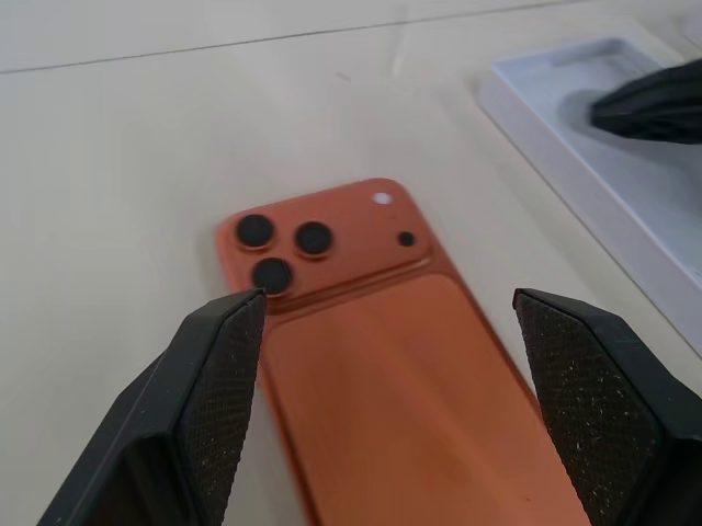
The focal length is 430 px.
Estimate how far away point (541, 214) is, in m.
0.19
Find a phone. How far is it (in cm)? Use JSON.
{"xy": [434, 411], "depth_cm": 12.7}
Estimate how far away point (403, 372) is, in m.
0.14
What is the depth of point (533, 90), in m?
0.23
